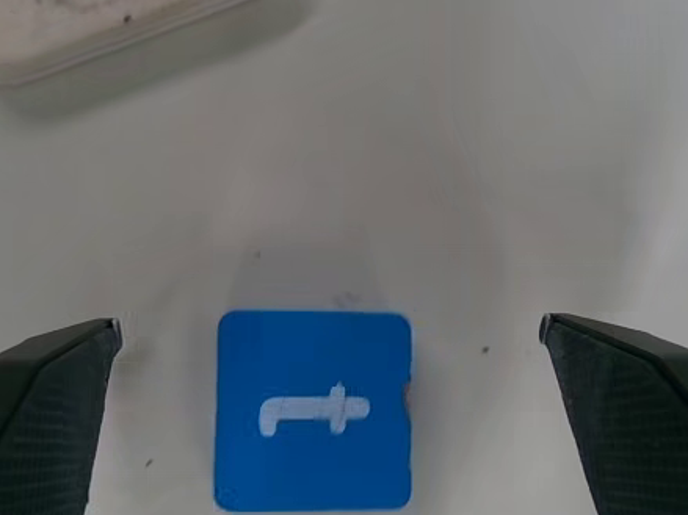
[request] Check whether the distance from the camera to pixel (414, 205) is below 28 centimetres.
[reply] yes
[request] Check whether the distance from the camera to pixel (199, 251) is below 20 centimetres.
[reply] yes
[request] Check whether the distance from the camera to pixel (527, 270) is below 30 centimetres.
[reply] yes
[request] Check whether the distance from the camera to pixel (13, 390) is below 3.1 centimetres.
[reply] no
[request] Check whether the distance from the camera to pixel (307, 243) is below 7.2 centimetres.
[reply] no
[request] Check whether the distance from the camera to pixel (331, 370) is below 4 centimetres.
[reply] no
